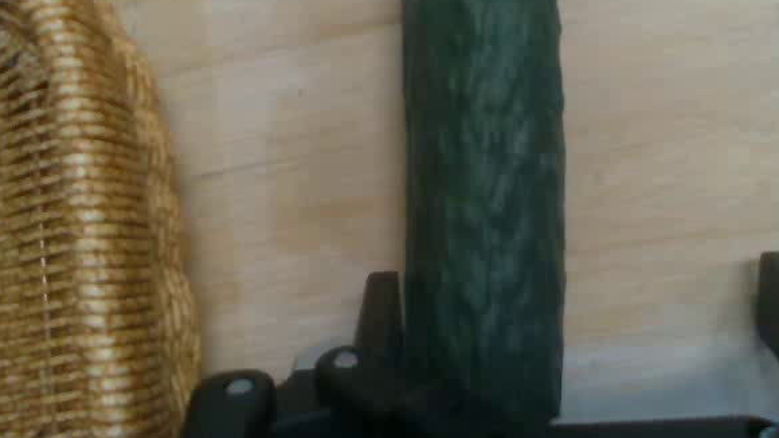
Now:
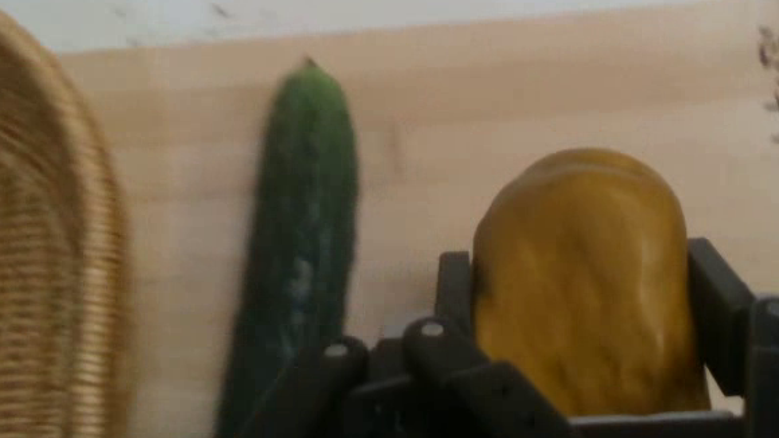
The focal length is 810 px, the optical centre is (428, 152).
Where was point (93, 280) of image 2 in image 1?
[78, 171]
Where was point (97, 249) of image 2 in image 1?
[75, 123]
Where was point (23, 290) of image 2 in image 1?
[51, 207]
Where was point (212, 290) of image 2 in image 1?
[291, 174]
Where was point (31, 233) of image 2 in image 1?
[48, 131]
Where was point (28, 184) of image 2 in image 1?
[34, 69]
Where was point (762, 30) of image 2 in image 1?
out of view
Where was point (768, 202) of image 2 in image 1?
out of view
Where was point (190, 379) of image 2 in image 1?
[280, 296]
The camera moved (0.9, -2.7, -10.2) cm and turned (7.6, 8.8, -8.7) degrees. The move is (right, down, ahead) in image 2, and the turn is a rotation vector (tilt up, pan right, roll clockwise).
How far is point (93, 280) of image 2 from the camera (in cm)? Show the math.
Same point in image 1: (78, 171)
Lens distortion: small
Without the rotation = (78, 171) rotated by (-7.6, -8.8, 8.7) degrees = (-92, 217)
Disparity in x = -92 - 93 = -185 px
Pixels from centre = -92 - 428 = -520 px
Depth = (focal length * move right - pixels from centre * move ahead) / disparity = (810 * 0.9 - (-520) * (-10.2)) / (-185) = (729 - 5304) / (-185) = -4575 / (-185) = 24.7 cm
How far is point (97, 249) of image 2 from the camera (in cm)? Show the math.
Same point in image 1: (75, 123)
Lens distortion: small
Without the rotation = (75, 123) rotated by (-7.6, -8.8, 8.7) degrees = (-83, 165)
Disparity in x = -83 - 97 = -180 px
Pixels from centre = -83 - 428 = -511 px
Depth = (focal length * move right - pixels from centre * move ahead) / disparity = (810 * 0.9 - (-511) * (-10.2)) / (-180) = (729 - 5212.2) / (-180) = -4483.2 / (-180) = 24.9 cm
